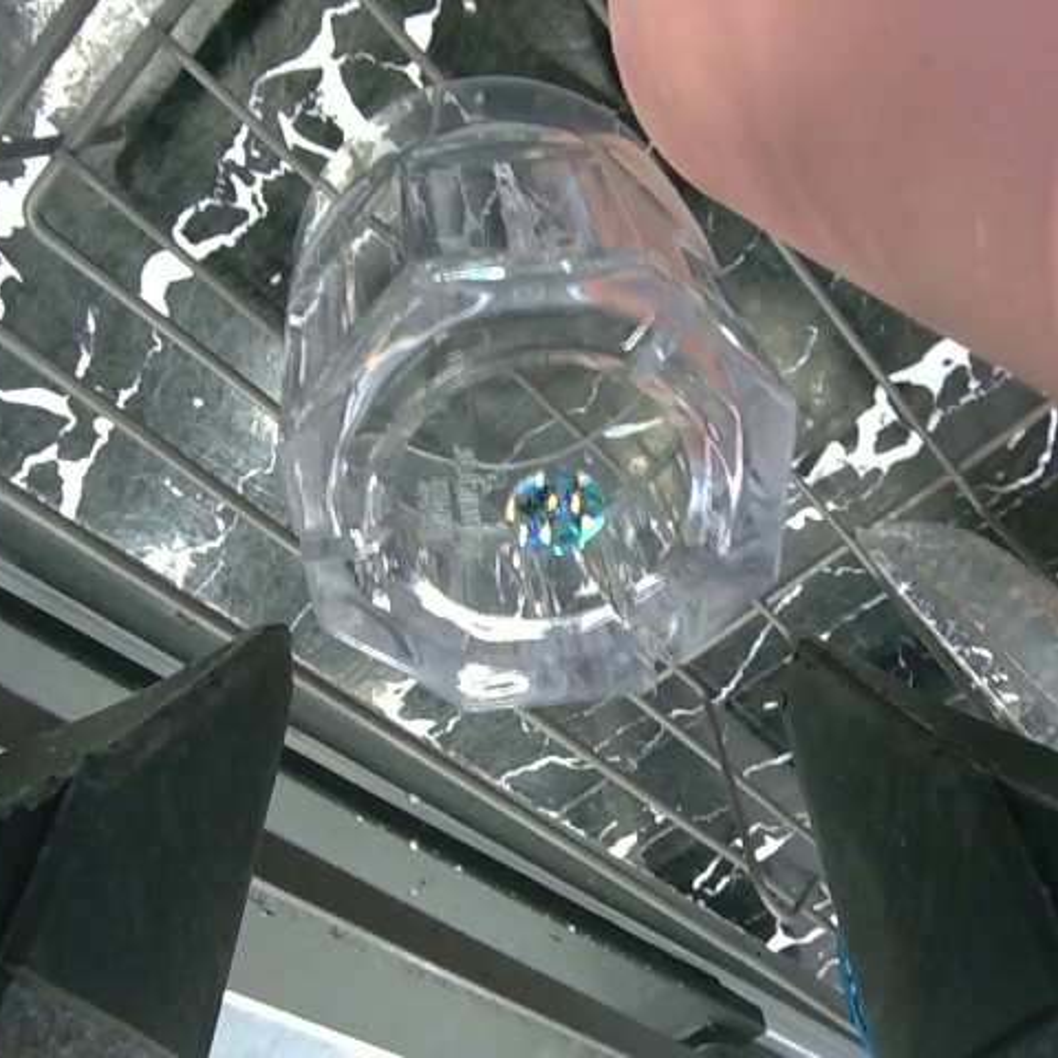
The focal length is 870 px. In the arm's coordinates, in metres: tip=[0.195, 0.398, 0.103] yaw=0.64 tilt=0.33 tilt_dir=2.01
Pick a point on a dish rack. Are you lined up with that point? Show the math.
Dish rack: at (651, 805)
Spot straight below the gripper: (509, 430)
Error right in the picture ≈ 0.048 m
Error up in the picture ≈ -0.155 m
Picture right, in the arm's axes = (cos(yaw), sin(yaw)) = (cos(0.64), sin(0.64)) = (0.802, 0.597)
Picture up, in the arm's axes = (-sin(yaw), cos(yaw)) = (-0.597, 0.802)
Move = error right × picture right + error up × picture up = 0.048 × (0.802, 0.597) + (-0.155) × (-0.597, 0.802) = (0.131, -0.096) m
Target = tip + move = (0.195, 0.398) + (0.131, -0.096) = (0.326, 0.302) m
Distance to move = √(0.131² + (-0.096)²) = 0.162 m
Lined up (within 0.02 m)? 0.162 ≥ 0.02, so no
